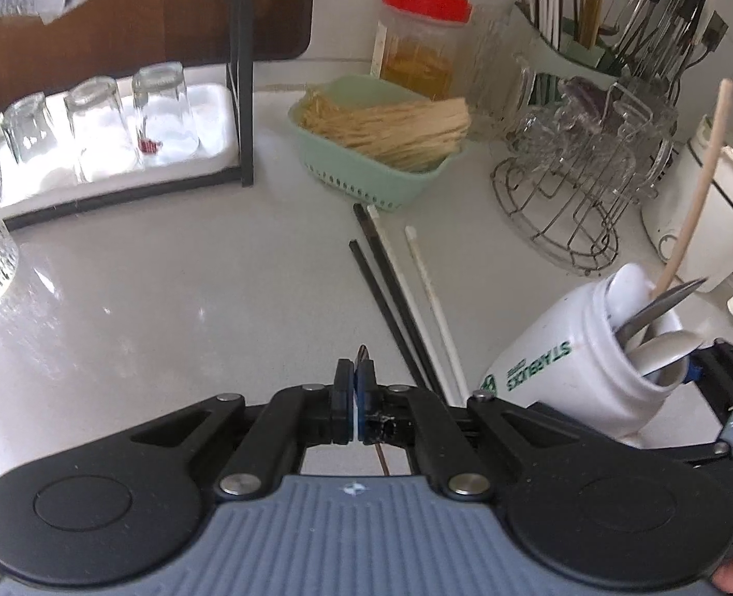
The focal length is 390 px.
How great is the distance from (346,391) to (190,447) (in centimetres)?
4.8

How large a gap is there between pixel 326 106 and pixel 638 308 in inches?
11.19

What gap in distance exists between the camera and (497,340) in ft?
0.93

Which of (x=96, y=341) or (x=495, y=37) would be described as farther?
(x=495, y=37)

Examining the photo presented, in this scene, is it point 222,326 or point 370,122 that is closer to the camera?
point 222,326

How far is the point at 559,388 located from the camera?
0.552 ft

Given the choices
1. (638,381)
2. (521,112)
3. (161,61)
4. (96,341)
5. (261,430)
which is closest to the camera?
(261,430)

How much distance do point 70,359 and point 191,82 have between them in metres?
0.33

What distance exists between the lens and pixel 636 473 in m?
0.05

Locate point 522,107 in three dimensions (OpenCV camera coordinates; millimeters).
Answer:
(161, -192, 341)

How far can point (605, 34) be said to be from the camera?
14.80 inches

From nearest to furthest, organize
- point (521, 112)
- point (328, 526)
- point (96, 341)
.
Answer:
point (328, 526)
point (96, 341)
point (521, 112)

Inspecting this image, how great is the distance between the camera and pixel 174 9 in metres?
0.23

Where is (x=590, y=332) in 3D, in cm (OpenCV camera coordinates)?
(10.3, 1.7, 15.8)

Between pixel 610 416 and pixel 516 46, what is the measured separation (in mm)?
388

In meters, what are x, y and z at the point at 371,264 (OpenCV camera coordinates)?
(0.004, -0.025, 0.299)

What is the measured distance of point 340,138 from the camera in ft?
0.98

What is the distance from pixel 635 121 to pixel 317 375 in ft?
1.33

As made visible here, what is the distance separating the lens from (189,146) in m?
0.31

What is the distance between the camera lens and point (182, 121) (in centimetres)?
29.5

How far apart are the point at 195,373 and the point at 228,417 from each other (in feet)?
0.54

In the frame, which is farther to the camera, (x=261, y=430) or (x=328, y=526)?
(x=261, y=430)

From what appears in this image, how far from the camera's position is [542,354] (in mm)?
181
